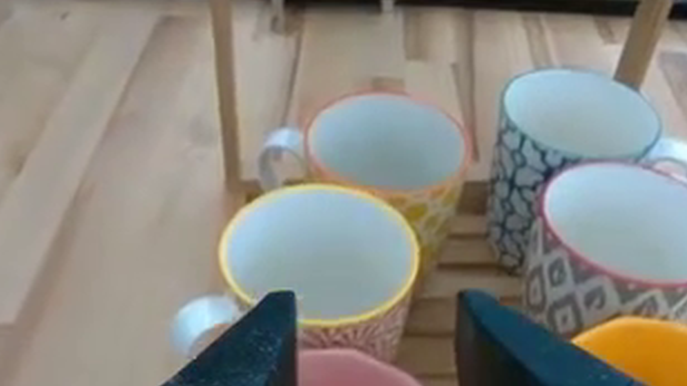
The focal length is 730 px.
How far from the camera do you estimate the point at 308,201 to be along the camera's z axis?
0.34 meters

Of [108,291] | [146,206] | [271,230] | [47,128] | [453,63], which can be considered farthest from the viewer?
[453,63]

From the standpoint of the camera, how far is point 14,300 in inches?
16.54

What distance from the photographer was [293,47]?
64.9 centimetres

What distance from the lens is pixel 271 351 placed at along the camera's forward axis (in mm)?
82

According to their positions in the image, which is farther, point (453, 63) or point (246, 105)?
point (453, 63)

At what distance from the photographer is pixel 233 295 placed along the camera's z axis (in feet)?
0.97

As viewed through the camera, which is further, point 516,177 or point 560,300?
point 516,177

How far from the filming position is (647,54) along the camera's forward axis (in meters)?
0.43

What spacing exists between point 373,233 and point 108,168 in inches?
10.39

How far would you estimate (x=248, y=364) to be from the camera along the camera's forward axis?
0.08 metres

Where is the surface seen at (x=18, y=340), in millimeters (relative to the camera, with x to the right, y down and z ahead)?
(-184, 83, 399)

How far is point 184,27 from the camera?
667 mm

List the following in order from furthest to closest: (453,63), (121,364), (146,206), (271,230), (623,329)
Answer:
(453,63), (146,206), (121,364), (271,230), (623,329)

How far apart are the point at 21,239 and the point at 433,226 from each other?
0.27 meters

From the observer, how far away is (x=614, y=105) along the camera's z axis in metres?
0.41

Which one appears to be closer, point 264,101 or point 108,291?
point 108,291

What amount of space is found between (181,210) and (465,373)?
15.94 inches

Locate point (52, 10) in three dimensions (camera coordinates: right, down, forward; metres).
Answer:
(-0.280, -0.176, 0.682)

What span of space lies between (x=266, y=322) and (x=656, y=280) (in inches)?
10.84

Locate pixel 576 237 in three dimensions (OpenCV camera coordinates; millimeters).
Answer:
(110, 21, 344)

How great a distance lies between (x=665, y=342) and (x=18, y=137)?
1.497ft
